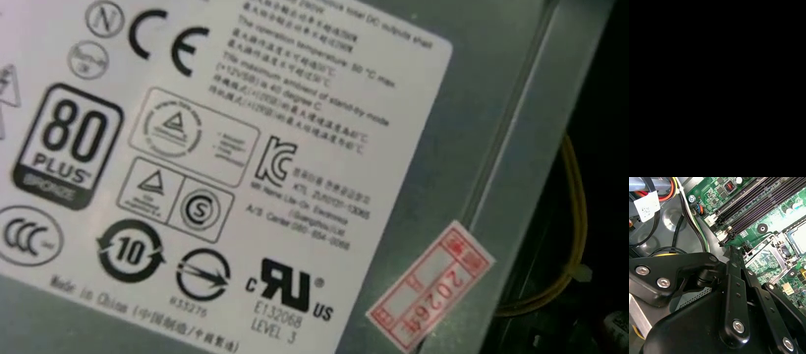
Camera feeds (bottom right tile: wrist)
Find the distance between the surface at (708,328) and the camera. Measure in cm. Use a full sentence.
From the viewpoint of this photo, the surface at (708,328) is 6.5 centimeters away.
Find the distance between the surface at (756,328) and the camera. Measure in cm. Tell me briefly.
The surface at (756,328) is at a depth of 7.6 centimeters.
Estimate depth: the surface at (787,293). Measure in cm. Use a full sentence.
The distance from the camera to the surface at (787,293) is 19.2 centimeters.
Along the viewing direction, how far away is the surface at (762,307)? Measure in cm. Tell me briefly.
The depth of the surface at (762,307) is 8.5 centimeters.
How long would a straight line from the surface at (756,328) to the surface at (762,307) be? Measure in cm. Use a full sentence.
The direct distance between the surface at (756,328) and the surface at (762,307) works out to 1.3 centimeters.
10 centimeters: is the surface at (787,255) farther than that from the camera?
yes
